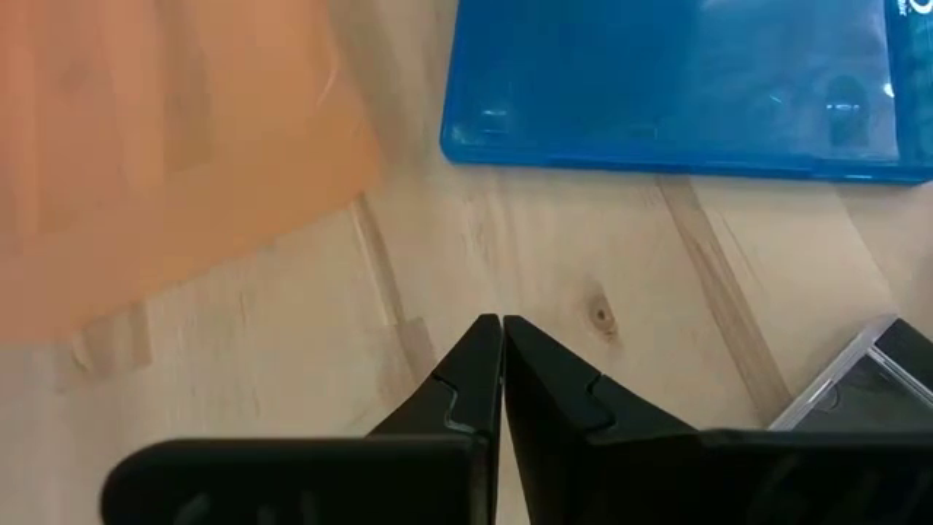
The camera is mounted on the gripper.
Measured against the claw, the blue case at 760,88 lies right.
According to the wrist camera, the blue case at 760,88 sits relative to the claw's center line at 54 mm up.
